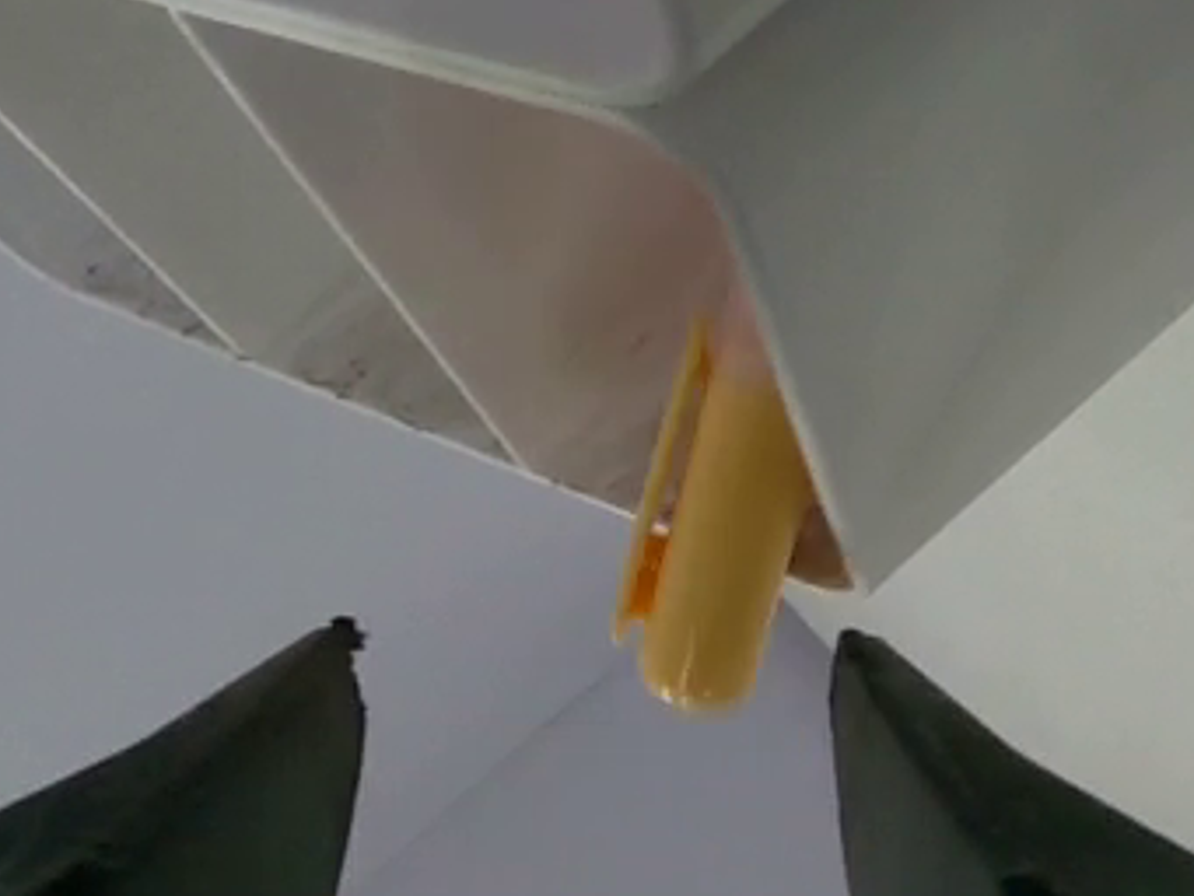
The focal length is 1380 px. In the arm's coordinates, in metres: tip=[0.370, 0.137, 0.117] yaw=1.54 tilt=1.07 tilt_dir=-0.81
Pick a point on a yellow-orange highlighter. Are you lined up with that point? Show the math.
Yellow-orange highlighter: pixel (712, 540)
Spot straight below the gripper: (923, 411)
Error right in the picture ≈ -0.002 m
Error up in the picture ≈ -0.005 m
Picture right, in the arm's axes = (cos(yaw), sin(yaw)) = (cos(1.54), sin(1.54)) = (0.031, 1.000)
Picture up, in the arm's axes = (-sin(yaw), cos(yaw)) = (-1.000, 0.031)
Move = error right × picture right + error up × picture up = -0.002 × (0.031, 1.000) + (-0.005) × (-1.000, 0.031) = (0.005, -0.002) m
New position = tip + move = (0.370, 0.137) + (0.005, -0.002) = (0.375, 0.135) m
Length of the move = √(0.005² + (-0.002)²) = 0.005 m
Lined up (within 0.02 m)? 0.005 < 0.02, so yes
